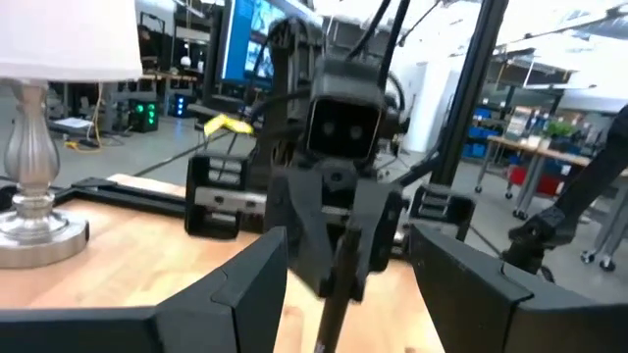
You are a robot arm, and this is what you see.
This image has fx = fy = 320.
what's the side-to-side gap from the fingers to the pen located at (332, 294)
Measure in centimeters.
0.4 cm to the left
Figure out if the end effector must move up or down in its own image frame to point at the pen located at (332, 294).
(1) down
(2) up
1
How far ahead of the fingertips, in the direction they point, is the pen located at (332, 294), in centimeters?
0.8 cm
